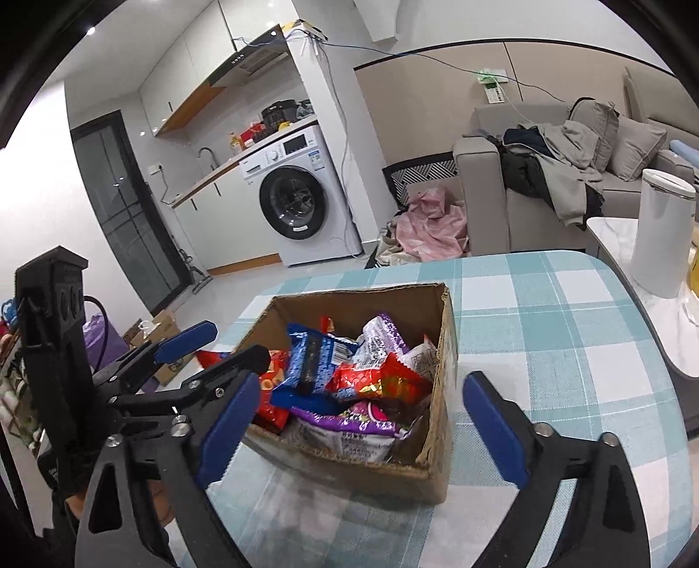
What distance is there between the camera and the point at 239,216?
6.628ft

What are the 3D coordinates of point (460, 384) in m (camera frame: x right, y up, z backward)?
(0.101, -0.084, -0.256)

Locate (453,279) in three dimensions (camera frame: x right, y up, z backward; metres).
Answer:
(0.144, 0.037, -0.407)

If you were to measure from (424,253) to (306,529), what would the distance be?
4.319 ft

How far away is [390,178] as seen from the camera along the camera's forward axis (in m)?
1.883

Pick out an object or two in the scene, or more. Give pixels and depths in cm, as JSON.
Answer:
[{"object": "cardboard box", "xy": [446, 350], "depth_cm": 17.0}]

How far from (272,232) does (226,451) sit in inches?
79.10

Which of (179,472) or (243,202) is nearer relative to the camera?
(179,472)

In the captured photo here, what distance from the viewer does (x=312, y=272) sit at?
1820 mm

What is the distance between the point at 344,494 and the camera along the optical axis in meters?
0.196

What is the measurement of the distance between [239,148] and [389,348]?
2.602 m

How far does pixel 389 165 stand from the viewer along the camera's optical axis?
1.880m

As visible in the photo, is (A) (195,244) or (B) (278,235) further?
(A) (195,244)

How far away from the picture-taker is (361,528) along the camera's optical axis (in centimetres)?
16.5

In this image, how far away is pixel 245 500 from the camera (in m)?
0.205

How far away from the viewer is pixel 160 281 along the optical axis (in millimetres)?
2191

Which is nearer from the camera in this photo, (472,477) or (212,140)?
(472,477)

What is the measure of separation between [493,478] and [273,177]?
179.3 centimetres
